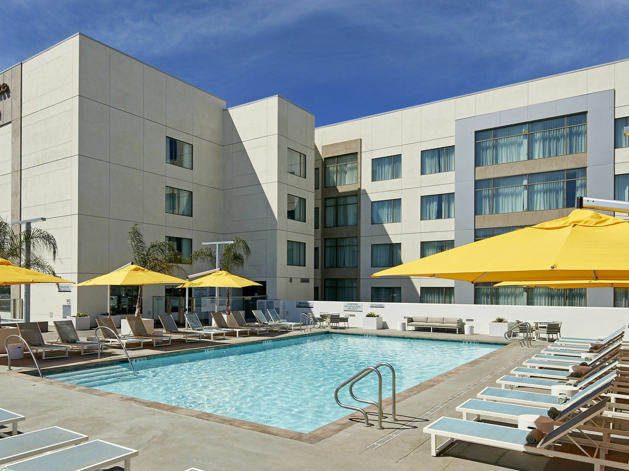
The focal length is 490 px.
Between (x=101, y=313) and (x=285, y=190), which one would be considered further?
(x=285, y=190)

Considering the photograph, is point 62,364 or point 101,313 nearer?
point 62,364

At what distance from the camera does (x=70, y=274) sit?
878 inches

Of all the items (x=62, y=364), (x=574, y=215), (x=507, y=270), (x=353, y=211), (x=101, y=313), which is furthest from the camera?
(x=353, y=211)

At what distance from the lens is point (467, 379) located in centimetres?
1009

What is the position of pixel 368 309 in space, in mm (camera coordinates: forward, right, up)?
(23913, 2570, -3657)

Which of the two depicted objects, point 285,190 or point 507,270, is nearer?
point 507,270

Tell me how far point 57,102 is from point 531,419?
82.6 feet

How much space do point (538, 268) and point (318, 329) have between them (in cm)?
1906

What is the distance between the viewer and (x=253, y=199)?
29870 millimetres

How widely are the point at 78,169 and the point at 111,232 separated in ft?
11.0

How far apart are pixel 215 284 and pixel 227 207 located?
13.0 meters

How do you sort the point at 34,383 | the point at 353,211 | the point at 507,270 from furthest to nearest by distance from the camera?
the point at 353,211
the point at 34,383
the point at 507,270

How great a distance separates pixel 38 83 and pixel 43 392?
2165 cm

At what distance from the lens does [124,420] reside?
6607 mm

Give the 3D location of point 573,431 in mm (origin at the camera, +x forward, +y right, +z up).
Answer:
(5526, 2885, -2211)

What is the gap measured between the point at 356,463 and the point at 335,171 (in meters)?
31.5

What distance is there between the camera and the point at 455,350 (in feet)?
55.6

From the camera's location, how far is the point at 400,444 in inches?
229

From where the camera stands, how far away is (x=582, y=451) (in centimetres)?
504

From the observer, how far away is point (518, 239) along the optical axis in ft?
15.4

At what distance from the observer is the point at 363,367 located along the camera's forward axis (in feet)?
44.1

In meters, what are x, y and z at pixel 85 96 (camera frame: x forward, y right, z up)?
(23.13, -11.00, 6.63)
